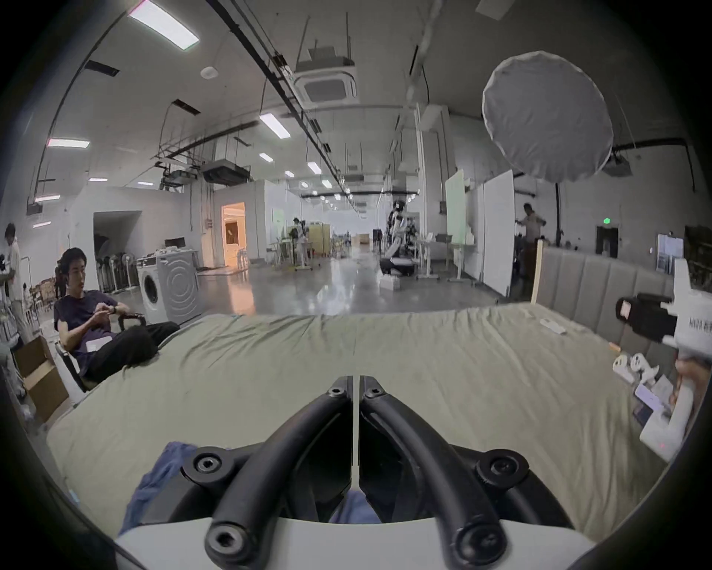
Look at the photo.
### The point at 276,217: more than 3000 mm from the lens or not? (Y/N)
Y

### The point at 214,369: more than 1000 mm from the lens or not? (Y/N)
N

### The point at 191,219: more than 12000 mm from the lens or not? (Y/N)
N

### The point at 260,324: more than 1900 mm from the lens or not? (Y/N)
N

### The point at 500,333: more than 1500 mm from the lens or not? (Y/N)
N

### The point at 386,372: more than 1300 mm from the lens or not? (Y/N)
N

